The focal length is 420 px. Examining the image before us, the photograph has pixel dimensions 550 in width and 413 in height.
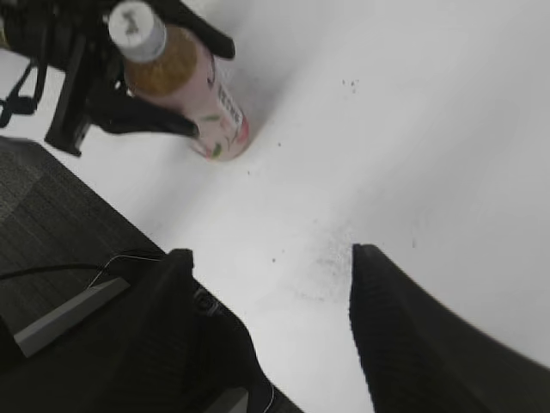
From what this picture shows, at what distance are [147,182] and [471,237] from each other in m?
0.340

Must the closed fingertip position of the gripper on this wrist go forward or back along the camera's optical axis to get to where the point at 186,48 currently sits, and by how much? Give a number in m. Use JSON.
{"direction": "forward", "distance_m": 0.147}

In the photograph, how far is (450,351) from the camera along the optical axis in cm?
7.1

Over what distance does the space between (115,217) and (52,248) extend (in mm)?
208

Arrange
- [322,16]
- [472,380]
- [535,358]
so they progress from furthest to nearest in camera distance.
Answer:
[322,16], [535,358], [472,380]

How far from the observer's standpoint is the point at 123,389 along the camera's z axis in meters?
0.068

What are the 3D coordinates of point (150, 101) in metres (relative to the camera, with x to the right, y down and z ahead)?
(-0.082, -0.058, 0.274)

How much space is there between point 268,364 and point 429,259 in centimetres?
18.9

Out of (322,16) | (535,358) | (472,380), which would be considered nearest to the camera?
(472,380)

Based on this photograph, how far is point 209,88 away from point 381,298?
23.5 centimetres

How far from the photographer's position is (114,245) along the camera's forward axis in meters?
1.198

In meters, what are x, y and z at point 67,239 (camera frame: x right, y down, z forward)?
(-0.605, 0.142, 1.227)

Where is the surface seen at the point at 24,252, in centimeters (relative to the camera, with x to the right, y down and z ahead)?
(-73.7, 18.1, 124.1)

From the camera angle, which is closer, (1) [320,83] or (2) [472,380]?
(2) [472,380]

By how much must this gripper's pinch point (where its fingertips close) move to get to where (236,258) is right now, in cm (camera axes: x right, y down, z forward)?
(-4.1, 4.5, 31.8)

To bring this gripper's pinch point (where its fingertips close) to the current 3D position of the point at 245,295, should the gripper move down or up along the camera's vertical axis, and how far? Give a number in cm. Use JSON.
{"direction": "down", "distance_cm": 8.2}

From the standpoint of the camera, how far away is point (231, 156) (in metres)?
0.403

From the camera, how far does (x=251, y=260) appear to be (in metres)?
0.437

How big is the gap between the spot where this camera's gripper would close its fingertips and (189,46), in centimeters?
19.8

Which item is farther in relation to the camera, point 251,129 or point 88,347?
point 251,129

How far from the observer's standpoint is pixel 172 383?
101 mm

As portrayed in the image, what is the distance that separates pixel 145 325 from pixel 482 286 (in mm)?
397

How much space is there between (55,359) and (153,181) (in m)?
0.410

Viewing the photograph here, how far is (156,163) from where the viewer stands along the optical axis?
0.468 m

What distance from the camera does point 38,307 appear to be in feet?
3.955

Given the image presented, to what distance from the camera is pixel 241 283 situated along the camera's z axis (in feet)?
1.424

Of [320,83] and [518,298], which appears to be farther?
[320,83]
